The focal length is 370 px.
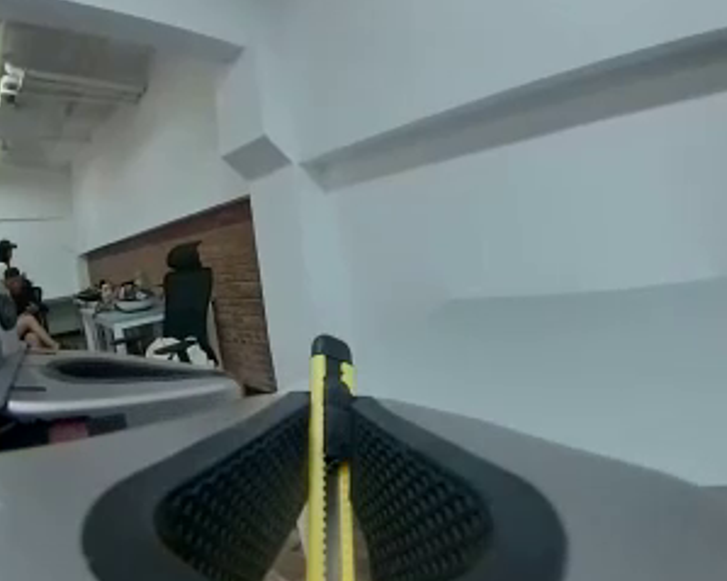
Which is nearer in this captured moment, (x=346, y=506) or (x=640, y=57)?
(x=346, y=506)

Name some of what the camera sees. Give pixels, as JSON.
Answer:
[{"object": "slim yellow utility knife", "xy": [329, 538]}]

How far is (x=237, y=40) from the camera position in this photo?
1.510 meters

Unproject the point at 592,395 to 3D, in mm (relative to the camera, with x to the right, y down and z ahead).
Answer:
(835, 409, 1253)

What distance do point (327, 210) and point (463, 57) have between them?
0.999 m

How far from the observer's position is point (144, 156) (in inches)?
119.55

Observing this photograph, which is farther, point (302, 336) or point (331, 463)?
point (302, 336)

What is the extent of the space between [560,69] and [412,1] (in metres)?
0.666

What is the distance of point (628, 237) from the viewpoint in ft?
3.501

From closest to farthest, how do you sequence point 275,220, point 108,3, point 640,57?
point 640,57
point 108,3
point 275,220

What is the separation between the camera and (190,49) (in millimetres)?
1481

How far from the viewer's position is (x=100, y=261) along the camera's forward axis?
4.880m

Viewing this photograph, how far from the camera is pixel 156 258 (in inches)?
134.19

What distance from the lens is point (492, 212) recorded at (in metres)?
1.345

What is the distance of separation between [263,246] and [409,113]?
3.555 feet

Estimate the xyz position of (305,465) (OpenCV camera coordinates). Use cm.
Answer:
(-1.7, 5.2, 10.7)

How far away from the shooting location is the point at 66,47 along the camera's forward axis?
2.336m

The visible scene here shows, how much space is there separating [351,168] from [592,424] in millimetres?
1508
